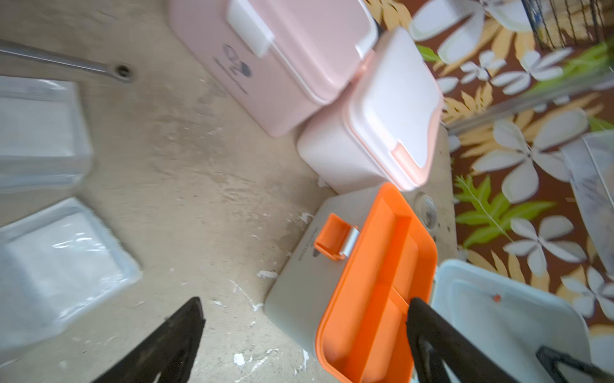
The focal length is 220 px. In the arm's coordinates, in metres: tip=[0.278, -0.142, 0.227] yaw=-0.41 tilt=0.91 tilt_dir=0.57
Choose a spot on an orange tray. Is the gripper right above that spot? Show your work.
Orange tray: pixel (363, 351)
Going straight down, the gripper lands at: (204, 269)
Error right in the image: about 0.150 m
Error up in the image: about -0.081 m
Image right, in the arm's axes = (cos(yaw), sin(yaw)) = (cos(-0.41), sin(-0.41)) = (0.917, -0.399)
Image up, in the arm's axes = (-sin(yaw), cos(yaw)) = (0.399, 0.917)
Move = error right * image right + error up * image up = 0.150 * (0.917, -0.399) + (-0.081) * (0.399, 0.917) = (0.105, -0.134) m
Target = tip + move = (0.278, -0.142) + (0.105, -0.134) = (0.383, -0.276) m
Length of the move = sqrt(0.105^2 + (-0.134)^2) = 0.170 m
Lined up (within 0.02 m)? 0.170 >= 0.02, so no
